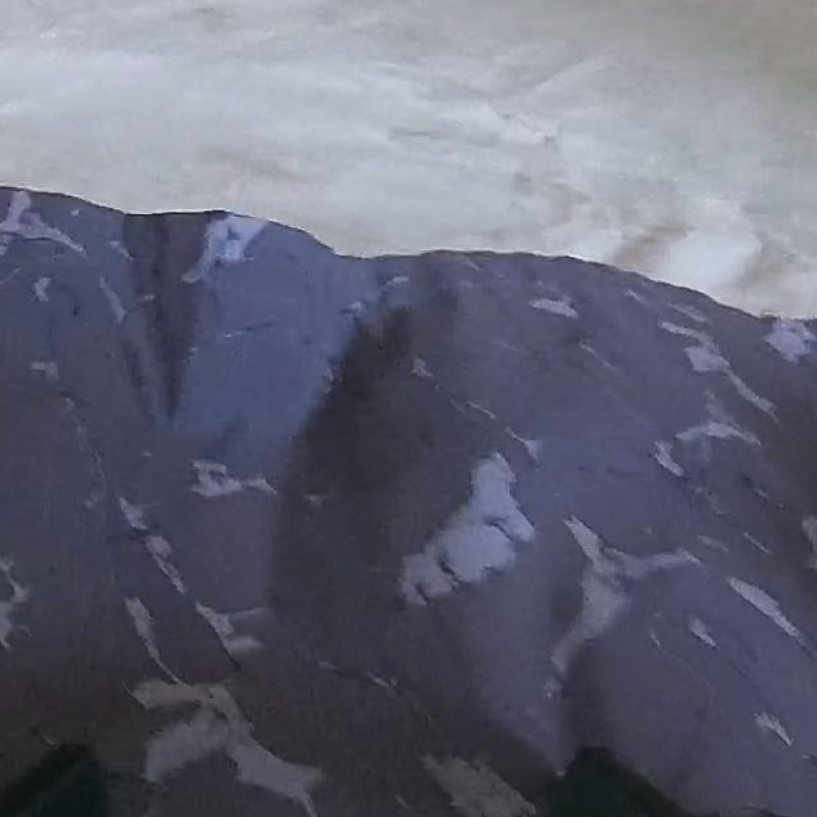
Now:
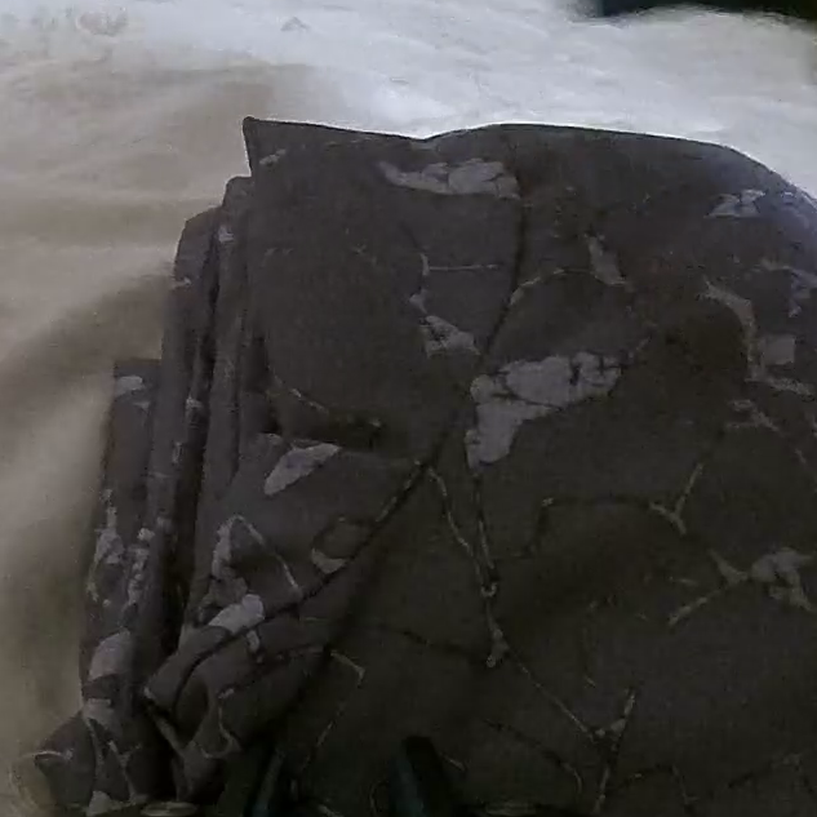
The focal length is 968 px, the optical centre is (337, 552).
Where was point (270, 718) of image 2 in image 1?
moved
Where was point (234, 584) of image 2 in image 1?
moved
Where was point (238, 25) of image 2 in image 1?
out of view
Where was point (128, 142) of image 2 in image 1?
out of view
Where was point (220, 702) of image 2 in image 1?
moved
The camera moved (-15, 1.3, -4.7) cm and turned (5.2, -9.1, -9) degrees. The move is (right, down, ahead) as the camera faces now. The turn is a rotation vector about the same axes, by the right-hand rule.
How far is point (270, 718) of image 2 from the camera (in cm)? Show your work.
Match in image 1: it moved, so can't triangulate
Depth by eye ≈ 13.9 cm
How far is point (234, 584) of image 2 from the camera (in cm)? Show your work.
Match in image 1: it moved, so can't triangulate
Depth by eye ≈ 14.6 cm
